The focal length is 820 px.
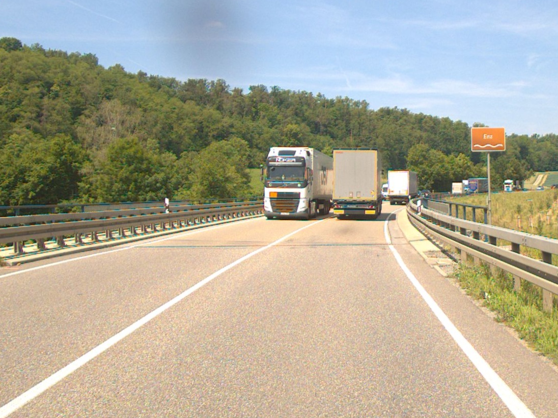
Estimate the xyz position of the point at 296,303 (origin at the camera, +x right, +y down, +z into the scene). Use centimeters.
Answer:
(24, 125, 1145)

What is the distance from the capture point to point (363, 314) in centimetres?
1060

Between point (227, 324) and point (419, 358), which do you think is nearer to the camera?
point (419, 358)

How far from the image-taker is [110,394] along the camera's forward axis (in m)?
6.32

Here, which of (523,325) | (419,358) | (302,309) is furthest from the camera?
(302,309)

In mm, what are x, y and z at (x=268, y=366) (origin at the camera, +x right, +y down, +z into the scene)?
(-93, 1325, 7331)

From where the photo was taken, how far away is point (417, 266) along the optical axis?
57.0 feet

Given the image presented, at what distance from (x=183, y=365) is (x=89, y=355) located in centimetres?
97

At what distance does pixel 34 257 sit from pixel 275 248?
6.82m

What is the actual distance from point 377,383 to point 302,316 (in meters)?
3.55

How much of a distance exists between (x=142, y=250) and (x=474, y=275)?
1002 centimetres

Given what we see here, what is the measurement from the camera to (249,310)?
35.2 ft

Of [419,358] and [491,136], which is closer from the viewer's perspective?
[419,358]

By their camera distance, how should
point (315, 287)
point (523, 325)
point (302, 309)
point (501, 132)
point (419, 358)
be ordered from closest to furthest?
point (419, 358) < point (523, 325) < point (302, 309) < point (315, 287) < point (501, 132)

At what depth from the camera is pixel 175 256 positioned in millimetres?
19615

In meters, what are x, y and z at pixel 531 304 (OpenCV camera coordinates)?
(3.34, 1.21, 10.65)

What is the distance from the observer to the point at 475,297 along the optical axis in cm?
1226

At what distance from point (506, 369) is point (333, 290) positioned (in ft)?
19.3

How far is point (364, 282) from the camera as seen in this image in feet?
45.7

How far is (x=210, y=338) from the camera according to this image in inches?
340

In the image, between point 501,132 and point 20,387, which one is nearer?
point 20,387

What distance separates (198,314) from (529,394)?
16.7ft

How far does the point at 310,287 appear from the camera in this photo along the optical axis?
13.2 m
